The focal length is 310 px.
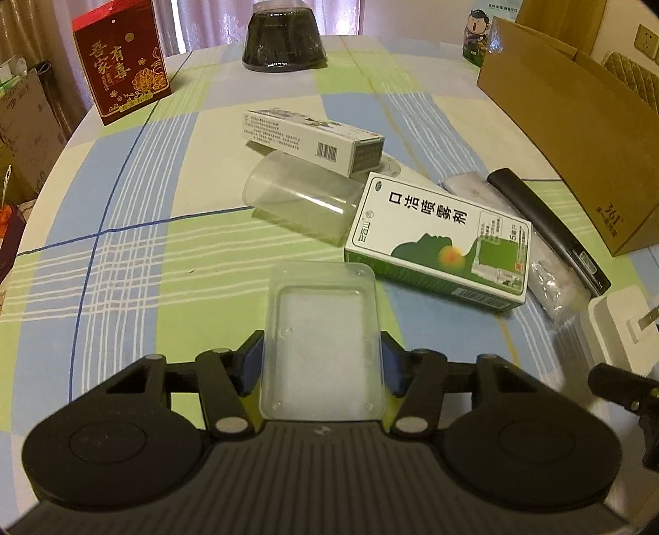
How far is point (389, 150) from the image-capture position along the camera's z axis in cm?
26.7

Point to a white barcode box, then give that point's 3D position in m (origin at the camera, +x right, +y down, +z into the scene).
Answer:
(312, 139), at (-0.007, -0.087, 0.207)

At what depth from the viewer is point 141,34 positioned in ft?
0.809

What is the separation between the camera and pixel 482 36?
38.5 cm

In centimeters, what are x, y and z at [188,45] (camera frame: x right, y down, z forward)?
(-58.8, -95.0, 100.1)

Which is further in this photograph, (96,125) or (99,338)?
(96,125)

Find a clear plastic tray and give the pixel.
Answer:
(321,329)

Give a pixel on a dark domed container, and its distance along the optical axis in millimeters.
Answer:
(282, 37), 337 millimeters

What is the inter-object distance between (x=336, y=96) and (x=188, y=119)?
174 millimetres

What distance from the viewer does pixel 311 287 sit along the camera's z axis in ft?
0.563

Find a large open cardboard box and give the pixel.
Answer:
[577,136]

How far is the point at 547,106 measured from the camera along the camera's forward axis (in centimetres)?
25.3

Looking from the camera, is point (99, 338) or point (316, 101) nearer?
point (99, 338)

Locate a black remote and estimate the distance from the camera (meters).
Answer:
(547, 230), 0.208 meters

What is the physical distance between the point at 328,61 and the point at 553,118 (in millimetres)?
326

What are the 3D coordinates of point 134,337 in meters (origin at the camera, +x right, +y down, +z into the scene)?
(-0.120, 0.048, 0.165)

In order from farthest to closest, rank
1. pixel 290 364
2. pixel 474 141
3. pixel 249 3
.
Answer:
pixel 249 3, pixel 474 141, pixel 290 364

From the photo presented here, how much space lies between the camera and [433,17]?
0.721m

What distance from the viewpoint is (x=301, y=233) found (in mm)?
213

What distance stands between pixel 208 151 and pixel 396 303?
0.714ft

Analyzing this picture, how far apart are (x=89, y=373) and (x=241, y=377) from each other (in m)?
0.134

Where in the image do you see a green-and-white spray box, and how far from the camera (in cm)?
(436,243), 16.7 cm

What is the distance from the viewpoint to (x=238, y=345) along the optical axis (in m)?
0.167
